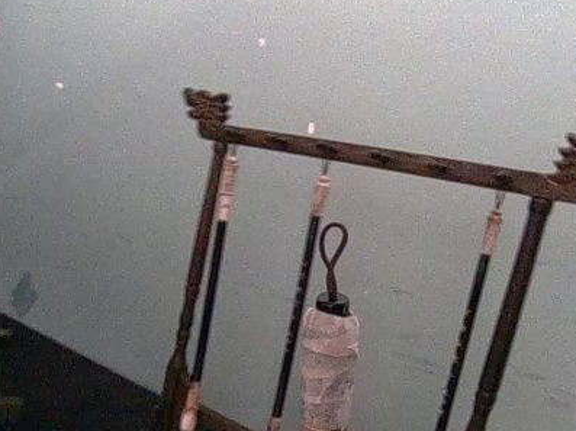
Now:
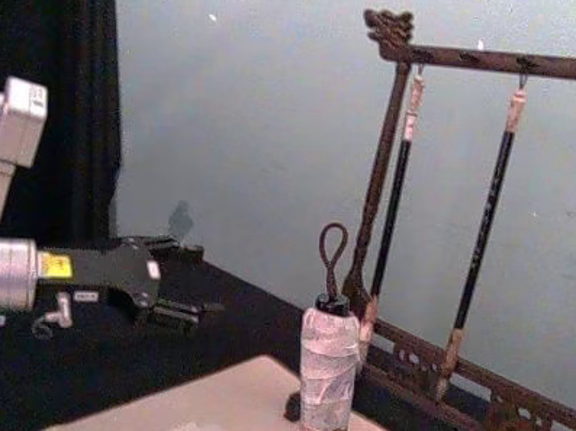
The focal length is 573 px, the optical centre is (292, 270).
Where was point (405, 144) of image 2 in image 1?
[221, 225]
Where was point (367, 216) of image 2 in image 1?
[190, 298]
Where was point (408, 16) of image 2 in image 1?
[224, 97]
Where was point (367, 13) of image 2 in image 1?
[187, 92]
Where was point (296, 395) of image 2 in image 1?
out of view
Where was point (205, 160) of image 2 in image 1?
[49, 230]
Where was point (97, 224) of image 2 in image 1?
out of view
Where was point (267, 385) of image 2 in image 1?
out of view
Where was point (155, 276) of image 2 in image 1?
out of view
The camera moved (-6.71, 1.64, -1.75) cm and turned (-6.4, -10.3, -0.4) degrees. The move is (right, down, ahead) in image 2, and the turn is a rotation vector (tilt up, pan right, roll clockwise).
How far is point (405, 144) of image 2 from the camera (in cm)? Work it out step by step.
In image 1: (221, 225)
Lens distortion: small
Without the rotation = (221, 225) rotated by (6.4, 10.3, 0.4) degrees = (325, 160)
Shift in x = 325 - 405 = -80 px
Pixels from centre = 325 - 292 = 33 px
Depth = (focal length × move right - pixels from centre × move ahead) / shift = (573 × (-6.71) - 33 × (-1.75)) / (-80) = (-3844.83 - (-57.75)) / (-80) = -3787.08 / (-80) = 47.3 cm
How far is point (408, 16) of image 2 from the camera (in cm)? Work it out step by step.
In image 1: (224, 97)
Lens distortion: small
Without the rotation = (224, 97) rotated by (6.4, 10.3, 0.4) degrees = (328, 25)
Shift in x = 328 - 408 = -80 px
Pixels from centre = 328 - 292 = 36 px
Depth = (focal length × move right - pixels from centre × move ahead) / shift = (573 × (-6.71) - 36 × (-1.75)) / (-80) = (-3844.83 - (-63)) / (-80) = -3781.83 / (-80) = 47.3 cm
